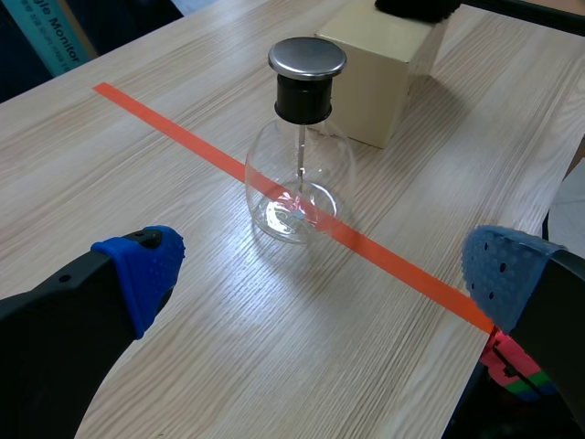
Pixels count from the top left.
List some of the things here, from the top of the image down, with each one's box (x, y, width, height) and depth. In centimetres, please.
1. beige box: [316, 0, 131, 148]; 32.0 cm
2. orange tape strip: [94, 83, 400, 251]; 29.4 cm
3. clear glass jar: [246, 118, 110, 125]; 27.5 cm

